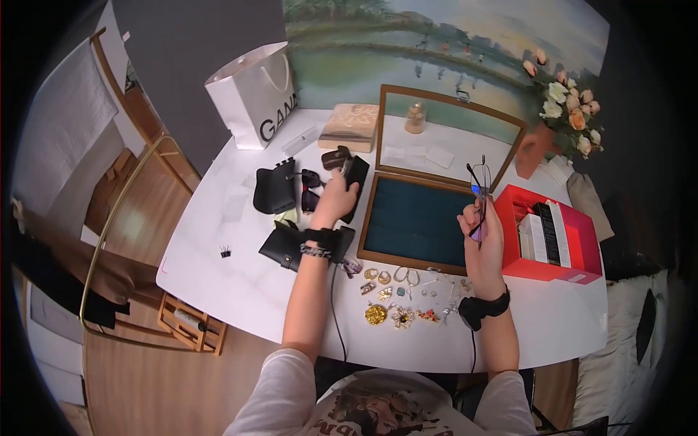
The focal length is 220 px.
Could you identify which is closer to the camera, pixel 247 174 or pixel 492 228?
pixel 492 228

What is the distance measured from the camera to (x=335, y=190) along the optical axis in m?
0.412

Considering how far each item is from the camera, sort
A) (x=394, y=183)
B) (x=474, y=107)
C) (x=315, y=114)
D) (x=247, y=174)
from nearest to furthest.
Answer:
(x=474, y=107), (x=394, y=183), (x=247, y=174), (x=315, y=114)

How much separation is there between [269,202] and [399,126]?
21.59 inches

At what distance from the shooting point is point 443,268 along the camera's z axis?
480mm

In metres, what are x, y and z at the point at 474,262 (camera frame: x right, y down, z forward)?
(0.191, 0.052, 0.307)

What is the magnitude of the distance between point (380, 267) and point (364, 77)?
662mm

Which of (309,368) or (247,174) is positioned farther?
(247,174)

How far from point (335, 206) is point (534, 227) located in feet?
1.603

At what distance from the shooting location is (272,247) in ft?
1.670

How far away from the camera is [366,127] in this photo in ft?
2.283

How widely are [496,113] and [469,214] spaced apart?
273mm

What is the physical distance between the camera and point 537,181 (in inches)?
23.76

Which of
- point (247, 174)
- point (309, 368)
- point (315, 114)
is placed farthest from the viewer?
point (315, 114)

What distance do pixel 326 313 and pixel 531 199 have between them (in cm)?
63.1

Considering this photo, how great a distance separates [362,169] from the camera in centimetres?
51.9

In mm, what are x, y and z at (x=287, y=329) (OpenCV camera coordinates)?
(-116, 184, 367)

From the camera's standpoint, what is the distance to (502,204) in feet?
1.660

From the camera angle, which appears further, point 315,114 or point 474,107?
point 315,114

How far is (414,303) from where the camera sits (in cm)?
46.1

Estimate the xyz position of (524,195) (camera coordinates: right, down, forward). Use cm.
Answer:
(48.9, -9.3, 48.7)

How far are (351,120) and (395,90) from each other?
33.7 centimetres

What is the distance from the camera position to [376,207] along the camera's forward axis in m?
0.545
